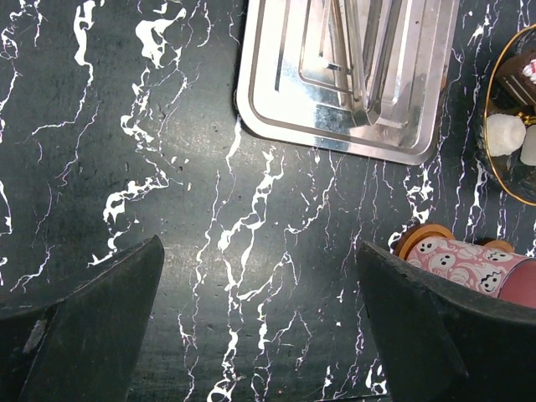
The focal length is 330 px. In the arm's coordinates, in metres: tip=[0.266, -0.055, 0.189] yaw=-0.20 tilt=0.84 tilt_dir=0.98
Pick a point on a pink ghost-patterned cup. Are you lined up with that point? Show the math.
Pink ghost-patterned cup: at (496, 272)
Going straight down, the gripper lands at: (188, 204)
Offset right in the picture ≈ 0.263 m
Offset up in the picture ≈ -0.063 m
Picture right, in the arm's axes = (cos(yaw), sin(yaw)) = (cos(-0.20), sin(-0.20)) = (0.980, -0.199)
Picture up, in the arm's axes = (-sin(yaw), cos(yaw)) = (0.199, 0.980)
Move = offset right × picture right + offset up × picture up = 0.263 × (0.980, -0.199) + (-0.063) × (0.199, 0.980) = (0.245, -0.114) m
Target = tip + move = (0.266, -0.055) + (0.245, -0.114) = (0.511, -0.169) m
Length of the move = √(0.245² + (-0.114)²) = 0.270 m
Lined up (within 0.02 m)? 0.270 ≥ 0.02, so no
